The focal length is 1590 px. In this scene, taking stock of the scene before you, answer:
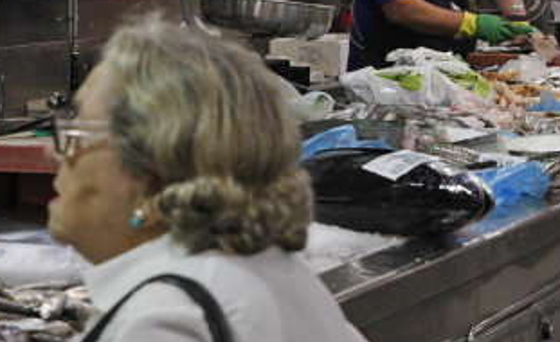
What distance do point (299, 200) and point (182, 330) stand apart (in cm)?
19

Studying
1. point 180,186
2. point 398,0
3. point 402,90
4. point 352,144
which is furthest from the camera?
point 398,0

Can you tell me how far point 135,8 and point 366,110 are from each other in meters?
1.79

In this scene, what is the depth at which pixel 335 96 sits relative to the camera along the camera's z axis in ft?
15.7

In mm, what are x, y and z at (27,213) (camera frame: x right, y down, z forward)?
(-517, 86, 3345)

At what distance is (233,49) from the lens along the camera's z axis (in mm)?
1572

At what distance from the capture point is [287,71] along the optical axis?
15.4ft

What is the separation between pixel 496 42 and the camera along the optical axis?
5371 millimetres

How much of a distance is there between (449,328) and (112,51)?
5.02 ft

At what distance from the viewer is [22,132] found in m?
3.70

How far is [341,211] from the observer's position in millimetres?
3077

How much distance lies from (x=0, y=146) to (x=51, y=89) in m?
2.52

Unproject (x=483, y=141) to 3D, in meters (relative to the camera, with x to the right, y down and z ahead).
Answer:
(0.49, -0.07, 3.80)

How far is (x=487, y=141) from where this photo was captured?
3.80 metres

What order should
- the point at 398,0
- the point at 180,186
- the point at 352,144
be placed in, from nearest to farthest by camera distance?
the point at 180,186, the point at 352,144, the point at 398,0

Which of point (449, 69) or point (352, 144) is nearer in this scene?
point (352, 144)

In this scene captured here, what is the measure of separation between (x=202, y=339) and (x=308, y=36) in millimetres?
2770

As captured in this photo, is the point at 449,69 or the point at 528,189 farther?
the point at 449,69

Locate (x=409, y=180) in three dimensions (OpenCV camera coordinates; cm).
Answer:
(25, 2, 301)

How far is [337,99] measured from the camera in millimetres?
4621

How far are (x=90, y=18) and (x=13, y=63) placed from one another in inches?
18.6

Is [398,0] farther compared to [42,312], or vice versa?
[398,0]

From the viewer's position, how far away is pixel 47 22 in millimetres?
5745
